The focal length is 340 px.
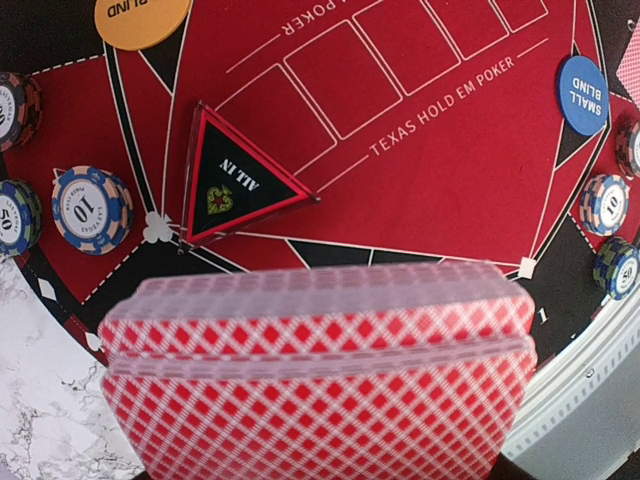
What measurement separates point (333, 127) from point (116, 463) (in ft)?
0.988

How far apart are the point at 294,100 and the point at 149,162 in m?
0.072

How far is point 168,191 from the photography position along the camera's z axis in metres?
0.143

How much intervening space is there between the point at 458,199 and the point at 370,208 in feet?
0.153

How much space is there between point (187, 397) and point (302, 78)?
0.134 meters

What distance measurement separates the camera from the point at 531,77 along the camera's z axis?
0.144 meters

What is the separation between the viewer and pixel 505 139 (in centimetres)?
15.4

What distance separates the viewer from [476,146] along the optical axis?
0.153 m

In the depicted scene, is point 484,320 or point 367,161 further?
point 367,161

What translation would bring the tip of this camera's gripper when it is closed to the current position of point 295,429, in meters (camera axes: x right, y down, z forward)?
(-0.005, -0.029, -0.053)

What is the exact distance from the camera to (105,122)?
0.421ft

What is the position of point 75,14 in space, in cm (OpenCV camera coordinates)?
(-12.3, -11.4, 10.6)

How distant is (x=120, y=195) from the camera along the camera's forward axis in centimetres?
13.2

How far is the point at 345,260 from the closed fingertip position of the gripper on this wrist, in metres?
0.086

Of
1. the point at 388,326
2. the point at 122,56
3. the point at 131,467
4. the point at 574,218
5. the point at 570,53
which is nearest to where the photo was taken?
the point at 388,326

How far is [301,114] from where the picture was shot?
0.140 metres

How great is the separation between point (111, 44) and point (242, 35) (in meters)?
0.062

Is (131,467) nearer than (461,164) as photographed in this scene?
No

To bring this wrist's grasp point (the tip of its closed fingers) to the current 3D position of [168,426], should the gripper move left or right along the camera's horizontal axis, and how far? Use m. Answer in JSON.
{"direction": "left", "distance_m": 0.023}

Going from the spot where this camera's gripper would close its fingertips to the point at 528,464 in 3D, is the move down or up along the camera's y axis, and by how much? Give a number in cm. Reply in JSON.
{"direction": "down", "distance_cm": 18.8}

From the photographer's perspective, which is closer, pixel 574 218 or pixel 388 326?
pixel 388 326

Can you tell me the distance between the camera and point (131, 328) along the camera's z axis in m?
0.037

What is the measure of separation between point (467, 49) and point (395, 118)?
2.13 inches

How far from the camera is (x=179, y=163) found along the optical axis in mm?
140

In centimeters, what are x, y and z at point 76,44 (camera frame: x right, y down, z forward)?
(-12.1, -9.8, 11.2)

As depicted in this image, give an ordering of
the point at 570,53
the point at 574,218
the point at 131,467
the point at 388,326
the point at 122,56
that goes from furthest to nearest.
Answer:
the point at 131,467
the point at 574,218
the point at 570,53
the point at 122,56
the point at 388,326

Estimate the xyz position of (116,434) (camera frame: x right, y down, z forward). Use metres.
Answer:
(-0.157, 0.141, 0.193)
